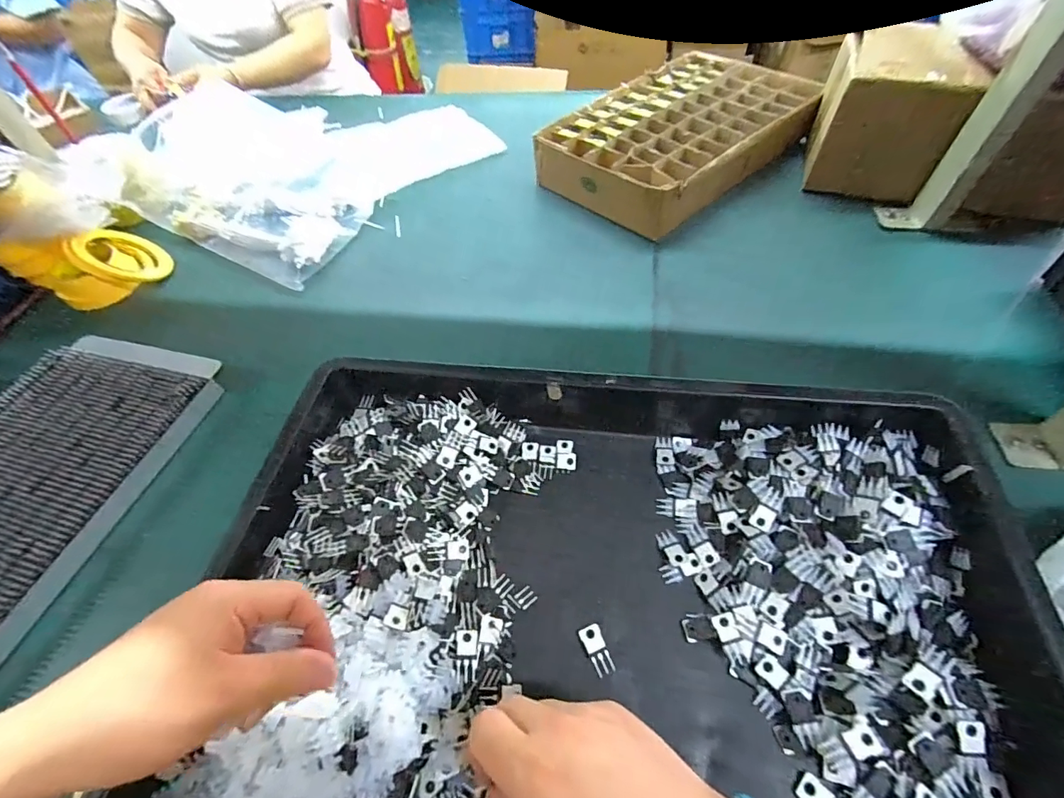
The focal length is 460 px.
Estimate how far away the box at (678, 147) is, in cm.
72.8
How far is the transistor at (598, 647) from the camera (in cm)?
34.9
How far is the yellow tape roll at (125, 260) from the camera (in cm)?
65.9
